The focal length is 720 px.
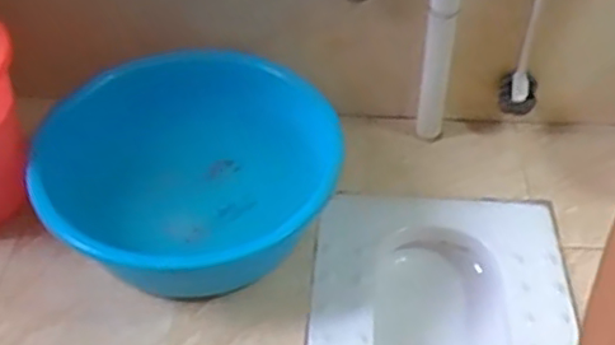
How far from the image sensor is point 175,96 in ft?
3.945

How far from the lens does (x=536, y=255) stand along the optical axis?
4.078 feet

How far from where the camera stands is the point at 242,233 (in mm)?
1203

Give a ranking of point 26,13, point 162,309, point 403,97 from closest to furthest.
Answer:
1. point 162,309
2. point 26,13
3. point 403,97

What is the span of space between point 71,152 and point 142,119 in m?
0.130

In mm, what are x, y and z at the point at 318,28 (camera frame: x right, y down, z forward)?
(19, -251, 1258)

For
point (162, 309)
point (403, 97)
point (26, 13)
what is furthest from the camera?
point (403, 97)

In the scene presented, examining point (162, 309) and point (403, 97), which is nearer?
point (162, 309)

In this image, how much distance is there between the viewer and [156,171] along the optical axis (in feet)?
3.832

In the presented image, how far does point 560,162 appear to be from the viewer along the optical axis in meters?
1.362

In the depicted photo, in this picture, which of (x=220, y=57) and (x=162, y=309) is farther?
(x=220, y=57)

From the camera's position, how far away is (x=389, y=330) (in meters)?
1.194

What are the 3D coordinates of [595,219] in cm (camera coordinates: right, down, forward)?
(49.6, 8.1, 123.6)

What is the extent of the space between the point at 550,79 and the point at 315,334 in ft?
2.109

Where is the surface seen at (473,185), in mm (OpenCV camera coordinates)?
(306, 23, 1325)

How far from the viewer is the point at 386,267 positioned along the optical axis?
121.9 centimetres

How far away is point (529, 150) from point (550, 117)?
101 millimetres

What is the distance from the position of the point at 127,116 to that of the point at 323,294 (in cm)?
42.4

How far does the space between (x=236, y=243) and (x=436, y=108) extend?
47.7 centimetres

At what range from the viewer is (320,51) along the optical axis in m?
1.313

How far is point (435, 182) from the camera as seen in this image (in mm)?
1322

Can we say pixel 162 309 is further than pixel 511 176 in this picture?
No

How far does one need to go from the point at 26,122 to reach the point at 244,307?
2.308 feet
